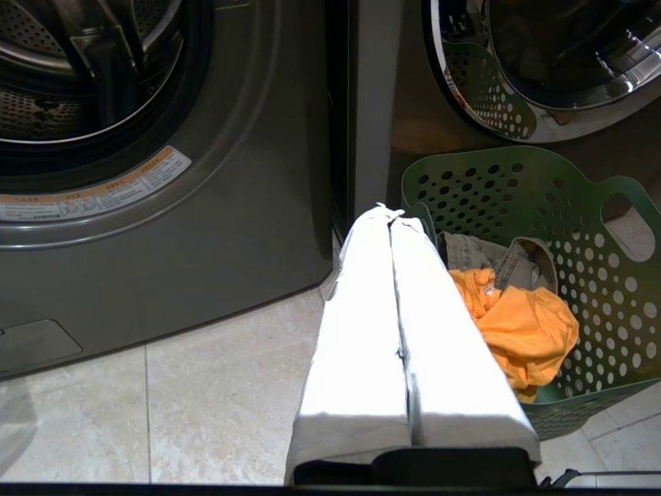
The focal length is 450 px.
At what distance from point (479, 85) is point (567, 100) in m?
0.165

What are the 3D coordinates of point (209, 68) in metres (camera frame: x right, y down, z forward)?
(-0.142, -0.211, 0.532)

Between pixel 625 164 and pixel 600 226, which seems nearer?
pixel 600 226

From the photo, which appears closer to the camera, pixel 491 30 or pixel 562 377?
pixel 491 30

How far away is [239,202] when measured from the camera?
2.120 ft

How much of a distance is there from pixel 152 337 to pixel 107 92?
0.490 metres

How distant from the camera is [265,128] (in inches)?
22.58

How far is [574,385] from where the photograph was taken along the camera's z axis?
0.671 m

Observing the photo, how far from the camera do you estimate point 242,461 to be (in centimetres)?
68.0

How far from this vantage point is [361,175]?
694mm

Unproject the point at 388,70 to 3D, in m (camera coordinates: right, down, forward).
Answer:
(0.071, -0.219, 0.553)

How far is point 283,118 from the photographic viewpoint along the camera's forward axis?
0.574m

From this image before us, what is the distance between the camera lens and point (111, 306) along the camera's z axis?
27.69 inches

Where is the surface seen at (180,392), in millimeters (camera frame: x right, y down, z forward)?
(-252, 242, 753)

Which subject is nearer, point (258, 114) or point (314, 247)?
point (258, 114)

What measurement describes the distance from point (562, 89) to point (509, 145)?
0.107 meters

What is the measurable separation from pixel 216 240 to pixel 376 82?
325 millimetres

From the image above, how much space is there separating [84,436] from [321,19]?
27.66 inches

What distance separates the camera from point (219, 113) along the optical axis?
57.0 cm

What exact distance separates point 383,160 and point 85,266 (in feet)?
1.471

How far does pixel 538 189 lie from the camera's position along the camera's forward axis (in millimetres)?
705
